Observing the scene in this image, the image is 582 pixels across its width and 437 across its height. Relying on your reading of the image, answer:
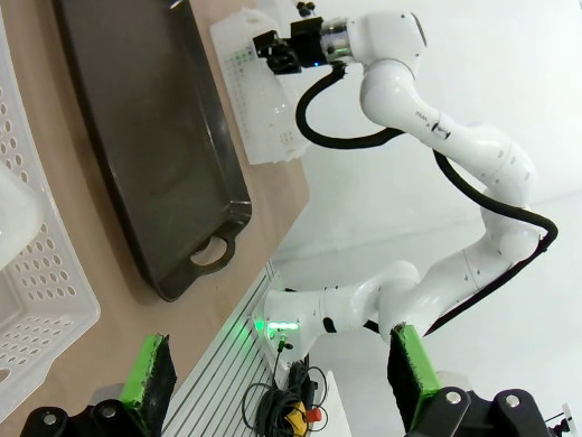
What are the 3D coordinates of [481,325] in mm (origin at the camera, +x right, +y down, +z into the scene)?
(901, 496, 1719)

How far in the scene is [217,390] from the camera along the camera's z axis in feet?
2.55

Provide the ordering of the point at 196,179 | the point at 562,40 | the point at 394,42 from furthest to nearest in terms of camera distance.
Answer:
the point at 562,40 → the point at 394,42 → the point at 196,179

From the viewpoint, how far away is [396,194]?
173.0cm

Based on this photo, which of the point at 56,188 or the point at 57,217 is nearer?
the point at 57,217

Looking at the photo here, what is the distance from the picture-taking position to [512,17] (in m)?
1.32

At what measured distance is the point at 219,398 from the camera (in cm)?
77.7

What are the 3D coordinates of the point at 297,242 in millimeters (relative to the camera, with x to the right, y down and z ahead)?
(29, 112, 1884)

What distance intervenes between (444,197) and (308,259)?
688 mm

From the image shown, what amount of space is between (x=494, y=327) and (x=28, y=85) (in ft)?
6.43

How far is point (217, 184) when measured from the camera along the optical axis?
0.60m

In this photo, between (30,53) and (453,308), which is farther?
(453,308)

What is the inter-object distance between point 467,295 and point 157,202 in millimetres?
675

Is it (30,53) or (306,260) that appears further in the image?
(306,260)

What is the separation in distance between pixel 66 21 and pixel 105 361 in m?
0.33

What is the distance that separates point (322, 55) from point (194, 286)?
1.502ft

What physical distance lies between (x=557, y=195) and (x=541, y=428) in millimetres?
1806

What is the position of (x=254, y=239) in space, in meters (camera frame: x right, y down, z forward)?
(-0.064, 0.036, 0.710)

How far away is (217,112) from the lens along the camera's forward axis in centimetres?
59.9

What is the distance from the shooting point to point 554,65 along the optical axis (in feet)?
4.35

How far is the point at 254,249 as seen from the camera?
70.2cm

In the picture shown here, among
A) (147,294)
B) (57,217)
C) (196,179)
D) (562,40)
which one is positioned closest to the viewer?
(57,217)

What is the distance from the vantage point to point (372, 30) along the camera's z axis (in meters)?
0.63
